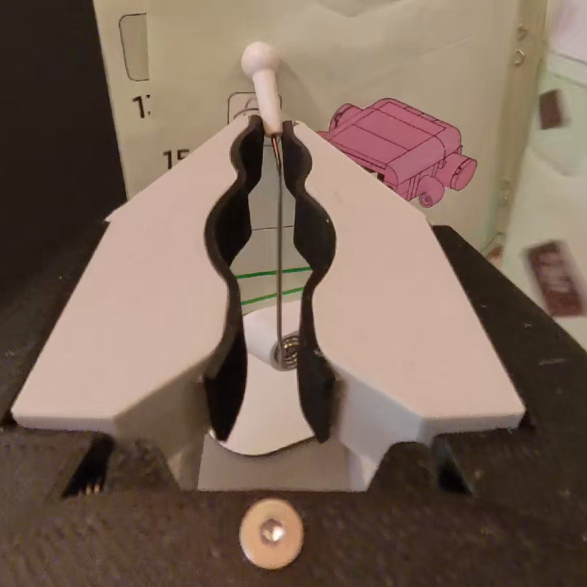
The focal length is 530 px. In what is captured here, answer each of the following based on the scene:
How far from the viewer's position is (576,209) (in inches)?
6.68

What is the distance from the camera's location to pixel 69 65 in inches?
4.71

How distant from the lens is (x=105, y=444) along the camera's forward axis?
0.067 metres

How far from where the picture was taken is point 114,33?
0.119 m

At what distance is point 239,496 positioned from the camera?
0.059 metres

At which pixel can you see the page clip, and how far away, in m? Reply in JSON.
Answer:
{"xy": [263, 76], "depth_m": 0.131}

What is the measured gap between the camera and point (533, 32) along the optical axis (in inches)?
6.24

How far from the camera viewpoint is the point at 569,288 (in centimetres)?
18.5

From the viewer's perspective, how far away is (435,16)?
0.143 meters
